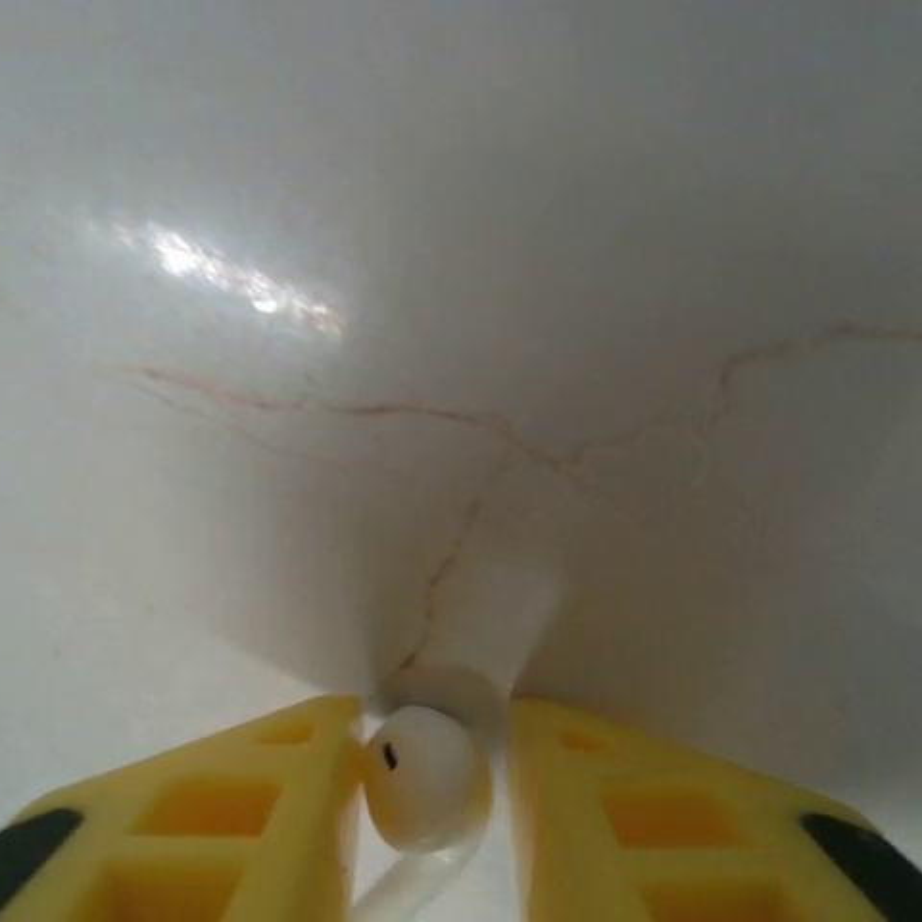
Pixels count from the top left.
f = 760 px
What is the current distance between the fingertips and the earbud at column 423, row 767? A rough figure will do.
1 cm
